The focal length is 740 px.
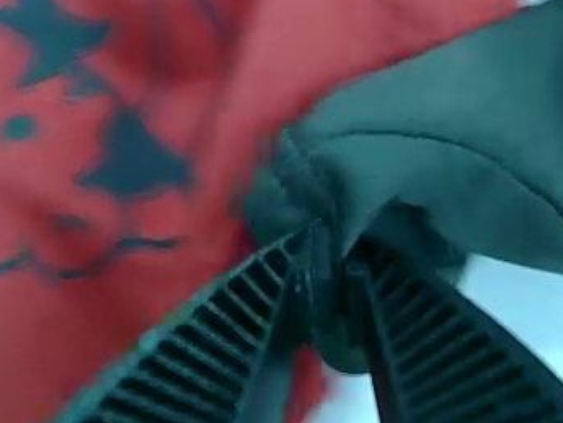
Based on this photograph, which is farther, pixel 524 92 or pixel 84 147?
pixel 84 147

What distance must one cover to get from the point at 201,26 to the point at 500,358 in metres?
0.129

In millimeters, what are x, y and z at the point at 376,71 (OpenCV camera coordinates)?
(20, -30, 156)

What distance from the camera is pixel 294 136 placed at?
15.1 cm

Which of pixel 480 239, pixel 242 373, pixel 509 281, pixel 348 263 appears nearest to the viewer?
pixel 242 373

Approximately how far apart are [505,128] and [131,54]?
107mm

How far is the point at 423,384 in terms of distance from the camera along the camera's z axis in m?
0.094

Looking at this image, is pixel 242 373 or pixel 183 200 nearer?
pixel 242 373

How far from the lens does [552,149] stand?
14.5cm

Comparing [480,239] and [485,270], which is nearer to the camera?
[480,239]

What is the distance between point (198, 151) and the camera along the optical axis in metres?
0.195

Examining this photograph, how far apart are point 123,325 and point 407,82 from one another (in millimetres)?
90

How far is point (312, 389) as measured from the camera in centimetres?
18.7

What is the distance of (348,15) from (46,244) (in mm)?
88

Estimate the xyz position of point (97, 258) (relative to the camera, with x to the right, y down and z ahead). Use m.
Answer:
(-0.043, 0.011, 0.183)

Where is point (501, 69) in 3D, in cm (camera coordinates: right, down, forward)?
(4.6, -2.9, 14.8)

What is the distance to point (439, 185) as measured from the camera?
14.3cm

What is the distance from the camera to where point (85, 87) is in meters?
0.203

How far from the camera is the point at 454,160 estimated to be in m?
0.143

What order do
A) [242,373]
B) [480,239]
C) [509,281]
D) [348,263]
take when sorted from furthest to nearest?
[509,281] > [480,239] > [348,263] > [242,373]

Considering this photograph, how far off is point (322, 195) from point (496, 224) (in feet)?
0.121

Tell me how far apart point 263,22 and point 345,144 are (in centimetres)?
4.1

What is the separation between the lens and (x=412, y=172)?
0.141 meters
